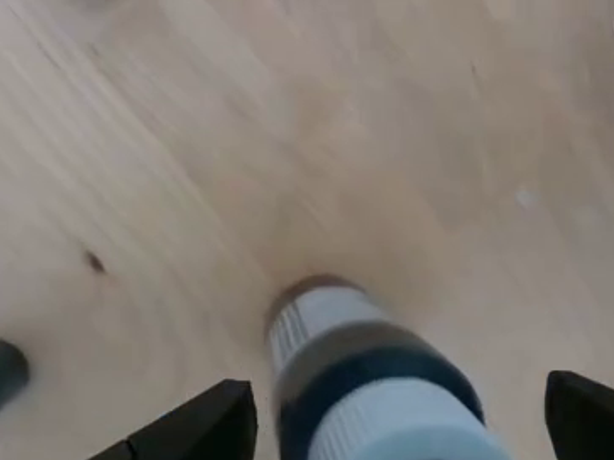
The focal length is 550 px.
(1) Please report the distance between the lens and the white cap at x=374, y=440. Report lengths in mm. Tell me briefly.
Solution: 78 millimeters or so.
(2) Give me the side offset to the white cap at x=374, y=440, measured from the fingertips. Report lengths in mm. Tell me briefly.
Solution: 7 millimeters to the left, approximately.
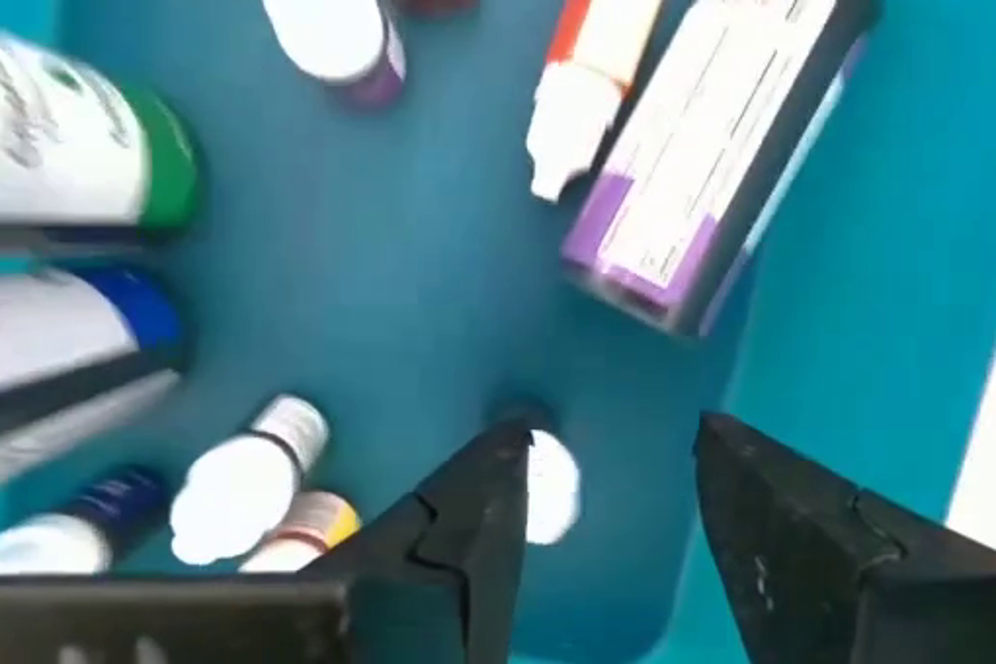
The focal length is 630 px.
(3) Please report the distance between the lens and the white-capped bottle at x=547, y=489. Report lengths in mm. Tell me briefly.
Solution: 125 millimeters or so.
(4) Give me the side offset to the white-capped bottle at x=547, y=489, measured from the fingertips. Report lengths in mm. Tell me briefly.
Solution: 10 millimeters to the left, approximately.
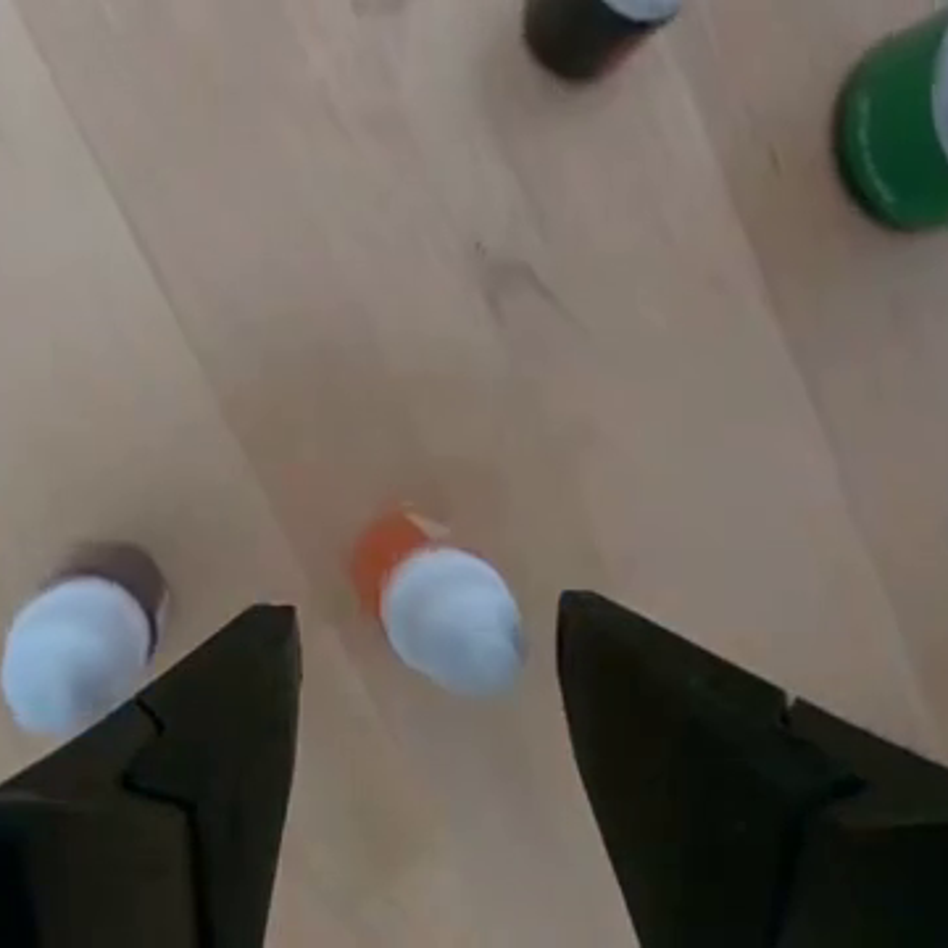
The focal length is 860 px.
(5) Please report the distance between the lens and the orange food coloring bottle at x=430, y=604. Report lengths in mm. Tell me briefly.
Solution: 106 millimeters or so.
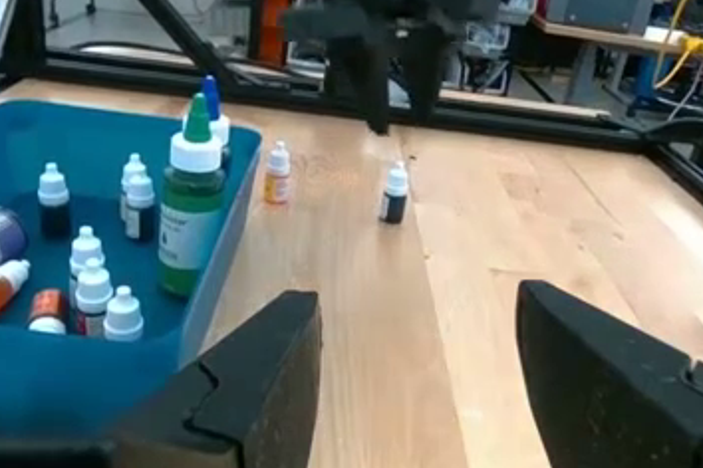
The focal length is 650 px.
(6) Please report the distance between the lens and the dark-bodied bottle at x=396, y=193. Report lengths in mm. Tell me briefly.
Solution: 494 millimeters or so.
